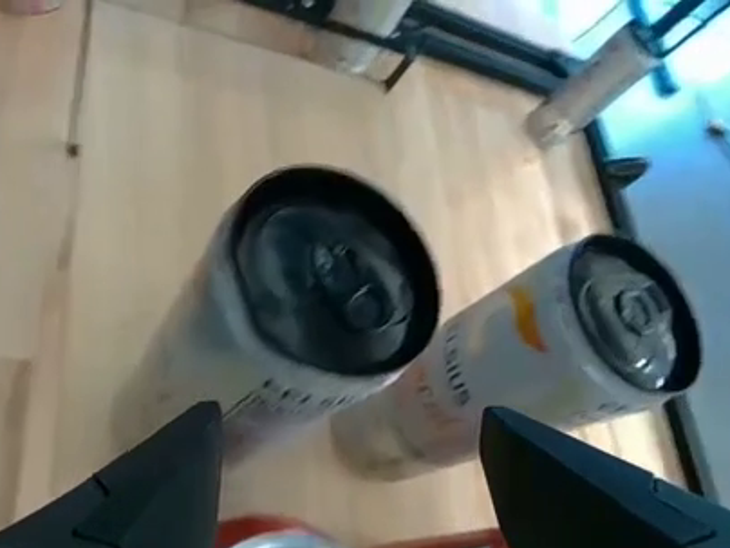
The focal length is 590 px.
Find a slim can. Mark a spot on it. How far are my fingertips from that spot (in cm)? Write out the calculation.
Where the fingertips would meet: pixel (369, 425), depth: about 10.9 cm
Slim can: pixel (573, 346), depth: about 16.9 cm
Forward = object depth - fingertip depth = 16.9 - 10.9 = 6.0 cm
Right of the fingertips: about 6.5 cm
Down from the fingertips: about -1.3 cm
Distance = sqrt(forward^2 + right^2 + down^2) = sqrt(6.0^2 + 6.5^2 + (-1.3)^2) = 8.9 cm
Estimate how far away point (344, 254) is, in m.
0.137
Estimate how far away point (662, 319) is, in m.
0.183
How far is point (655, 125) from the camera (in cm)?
281.3
